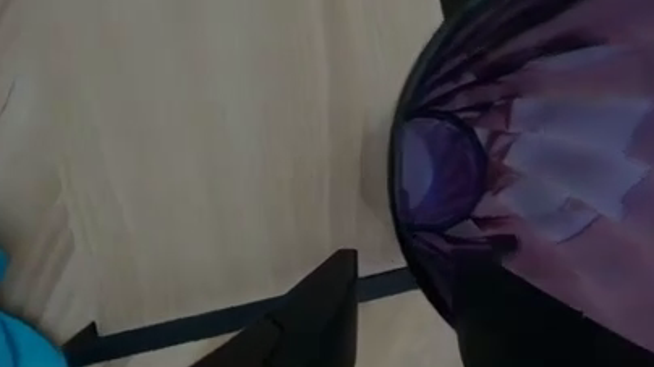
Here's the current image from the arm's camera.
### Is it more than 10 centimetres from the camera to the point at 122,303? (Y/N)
Y

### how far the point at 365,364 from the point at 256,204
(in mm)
218 millimetres

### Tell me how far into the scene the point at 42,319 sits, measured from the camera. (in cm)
38.7 centimetres

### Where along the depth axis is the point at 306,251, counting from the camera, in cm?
25.6 centimetres

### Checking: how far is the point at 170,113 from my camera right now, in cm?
24.3 centimetres

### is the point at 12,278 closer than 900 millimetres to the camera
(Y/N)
Y

